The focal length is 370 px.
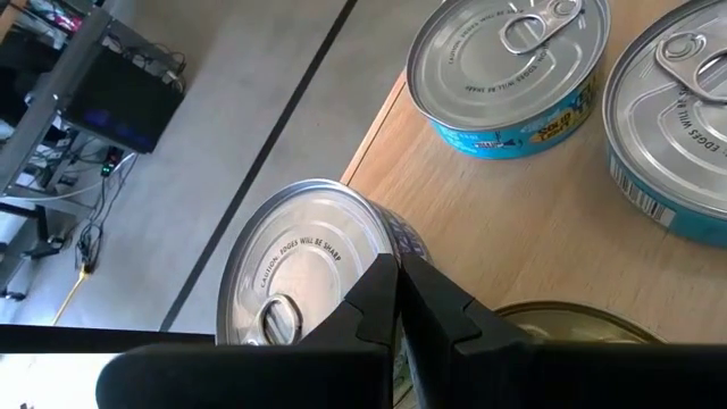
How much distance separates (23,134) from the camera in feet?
6.80

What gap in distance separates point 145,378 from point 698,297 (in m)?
0.16

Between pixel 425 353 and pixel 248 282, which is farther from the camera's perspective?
pixel 248 282

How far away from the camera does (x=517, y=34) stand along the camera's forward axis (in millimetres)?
158

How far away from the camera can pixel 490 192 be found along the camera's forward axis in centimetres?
17.4

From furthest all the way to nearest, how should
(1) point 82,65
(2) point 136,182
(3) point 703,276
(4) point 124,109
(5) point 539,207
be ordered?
(2) point 136,182
(4) point 124,109
(1) point 82,65
(5) point 539,207
(3) point 703,276

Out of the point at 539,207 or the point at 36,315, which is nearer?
the point at 539,207

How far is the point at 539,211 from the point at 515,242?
0.02 metres

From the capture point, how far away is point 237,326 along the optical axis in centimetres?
13.9

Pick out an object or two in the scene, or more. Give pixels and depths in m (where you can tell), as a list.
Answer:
- silver can [298, 267]: 0.130 m
- gold-rimmed can [568, 320]

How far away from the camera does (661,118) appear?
121 mm

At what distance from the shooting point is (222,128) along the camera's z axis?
2030mm

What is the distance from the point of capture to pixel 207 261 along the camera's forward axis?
5.698ft

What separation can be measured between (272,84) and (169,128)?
2.877 feet

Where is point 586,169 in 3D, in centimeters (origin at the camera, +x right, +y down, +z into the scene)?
(9.4, -1.6, 15.5)

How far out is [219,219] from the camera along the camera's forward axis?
1785 millimetres

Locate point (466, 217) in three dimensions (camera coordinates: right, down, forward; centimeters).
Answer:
(4.8, 0.5, 17.5)

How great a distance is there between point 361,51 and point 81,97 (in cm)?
157.2
